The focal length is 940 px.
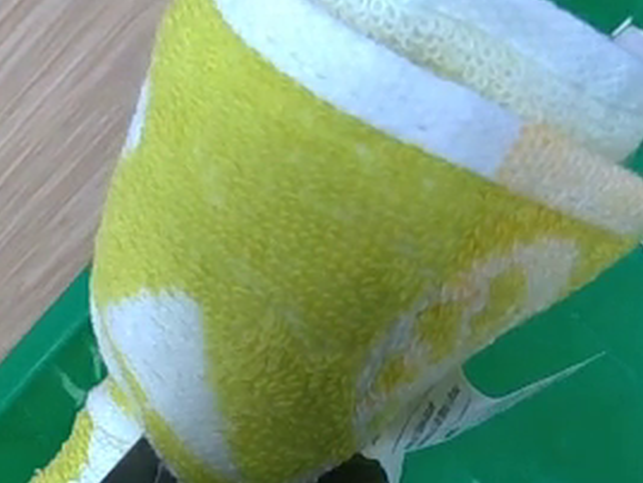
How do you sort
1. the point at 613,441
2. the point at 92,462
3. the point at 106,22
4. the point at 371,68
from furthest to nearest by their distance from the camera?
the point at 106,22 > the point at 613,441 > the point at 92,462 > the point at 371,68

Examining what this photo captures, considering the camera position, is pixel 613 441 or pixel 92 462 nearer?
pixel 92 462

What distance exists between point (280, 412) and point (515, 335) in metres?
0.180

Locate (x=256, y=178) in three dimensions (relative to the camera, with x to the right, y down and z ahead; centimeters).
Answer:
(-0.7, -0.6, 9.7)

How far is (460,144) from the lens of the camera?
97mm

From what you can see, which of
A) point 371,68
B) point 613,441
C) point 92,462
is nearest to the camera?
point 371,68

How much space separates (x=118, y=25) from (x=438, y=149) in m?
0.253

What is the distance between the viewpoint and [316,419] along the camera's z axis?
0.110 metres

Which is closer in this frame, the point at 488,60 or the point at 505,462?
the point at 488,60

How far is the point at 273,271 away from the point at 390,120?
20mm

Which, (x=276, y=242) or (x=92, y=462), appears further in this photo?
(x=92, y=462)

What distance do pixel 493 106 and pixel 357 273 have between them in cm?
2.2

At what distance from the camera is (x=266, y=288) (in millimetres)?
101

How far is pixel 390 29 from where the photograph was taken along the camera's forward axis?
0.097 m

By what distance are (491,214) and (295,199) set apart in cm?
2.1

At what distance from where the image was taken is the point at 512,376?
277mm

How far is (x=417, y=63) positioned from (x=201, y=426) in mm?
48

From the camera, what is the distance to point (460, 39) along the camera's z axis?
99 mm

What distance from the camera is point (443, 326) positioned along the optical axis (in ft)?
0.362

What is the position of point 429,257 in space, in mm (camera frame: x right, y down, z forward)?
(11, 2, 102)

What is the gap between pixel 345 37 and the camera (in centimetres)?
9.4

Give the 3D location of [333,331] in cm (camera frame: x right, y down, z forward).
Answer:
(0.1, 1.0, 10.4)

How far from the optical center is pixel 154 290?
107 mm
